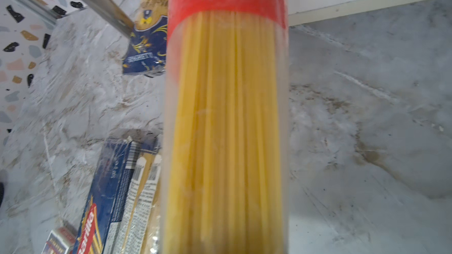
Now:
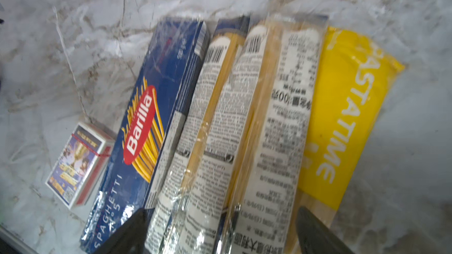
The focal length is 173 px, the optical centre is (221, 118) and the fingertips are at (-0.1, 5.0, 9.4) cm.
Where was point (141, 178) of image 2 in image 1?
out of view
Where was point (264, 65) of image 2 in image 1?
[156, 194]
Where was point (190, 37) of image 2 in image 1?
[121, 158]
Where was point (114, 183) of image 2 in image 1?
out of view
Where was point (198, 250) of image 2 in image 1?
out of view
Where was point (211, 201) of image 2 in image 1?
out of view
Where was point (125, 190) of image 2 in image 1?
out of view
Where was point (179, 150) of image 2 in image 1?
out of view
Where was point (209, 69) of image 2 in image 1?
[133, 185]
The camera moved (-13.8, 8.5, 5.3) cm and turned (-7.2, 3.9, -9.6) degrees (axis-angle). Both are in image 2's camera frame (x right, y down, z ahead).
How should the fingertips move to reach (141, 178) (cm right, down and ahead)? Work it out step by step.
Match in image 1: out of view, so can't triangulate
Depth by eye ≈ 17.3 cm
Right of the camera ≈ -8.0 cm
Down from the camera ≈ 5.7 cm
Offset = (right, down, depth) - fingertips = (-8.0, 5.7, 17.3) - (-0.1, 5.0, 9.4) = (-7.9, 0.7, 7.9) cm
Between the fingers? no
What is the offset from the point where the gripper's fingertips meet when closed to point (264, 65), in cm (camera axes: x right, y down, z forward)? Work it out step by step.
Match in image 1: (156, 194)
Lens distortion: small
Corrected for the turn = (156, 194) rotated by (7.2, -3.9, 9.6) degrees = (135, 159)
Disparity in x = 135 - 264 = -129 px
Pixels from centre = 135 - 221 = -86 px
Depth = (focal length × move right - pixels from centre × move ahead) / disparity = (173 × (-13.8) - (-86) × 5.3) / (-129) = (-2387.4 - (-455.8)) / (-129) = -1931.6 / (-129) = 15.0 cm
Right of the camera ≈ 3.7 cm
Down from the camera ≈ -4.3 cm
Offset = (right, down, depth) - fingertips = (3.7, -4.3, 15.0) - (-0.1, 5.0, 9.4) = (3.8, -9.3, 5.6) cm
Between the fingers? no
